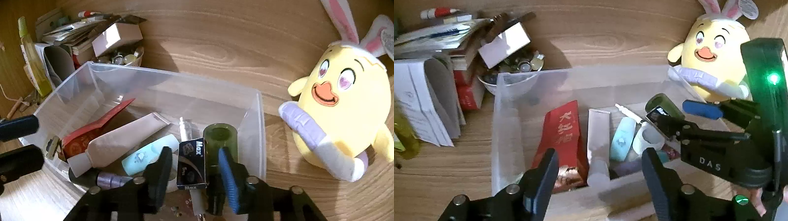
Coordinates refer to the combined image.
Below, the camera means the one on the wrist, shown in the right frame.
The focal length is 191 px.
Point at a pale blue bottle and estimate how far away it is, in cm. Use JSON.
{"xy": [621, 139], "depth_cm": 24.0}
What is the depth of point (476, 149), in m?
0.212
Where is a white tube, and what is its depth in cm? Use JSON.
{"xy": [597, 133], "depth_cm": 23.4}
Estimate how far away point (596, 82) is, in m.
0.269
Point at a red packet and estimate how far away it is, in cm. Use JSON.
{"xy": [563, 133], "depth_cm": 22.3}
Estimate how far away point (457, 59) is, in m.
0.188
